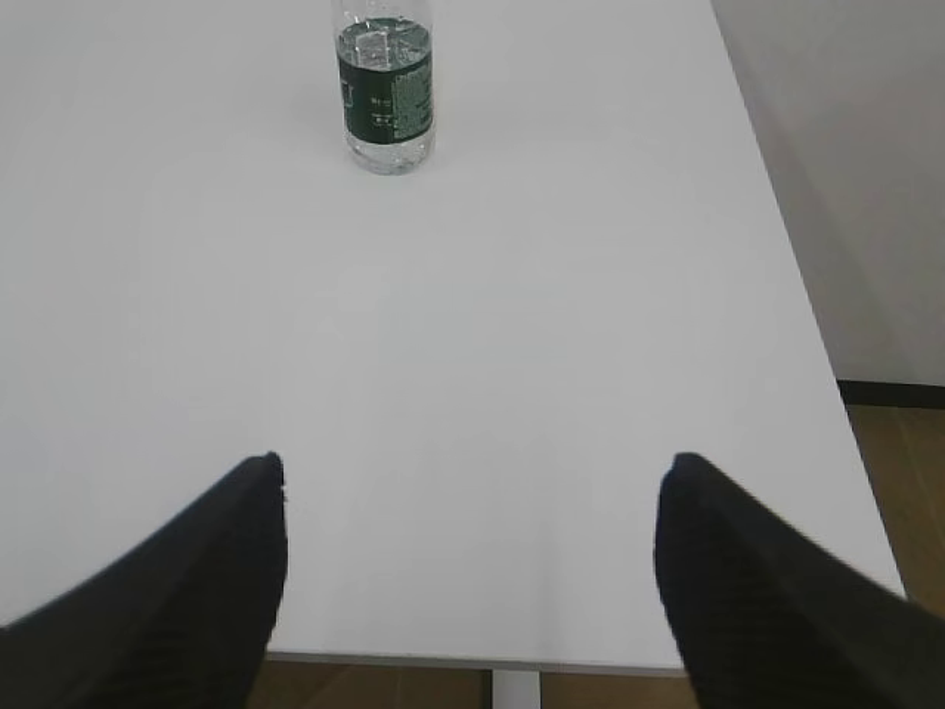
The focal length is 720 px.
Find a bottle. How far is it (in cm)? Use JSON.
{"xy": [386, 92], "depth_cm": 46.0}
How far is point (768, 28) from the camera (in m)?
0.717
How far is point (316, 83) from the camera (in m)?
0.569
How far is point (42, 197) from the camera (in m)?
0.479
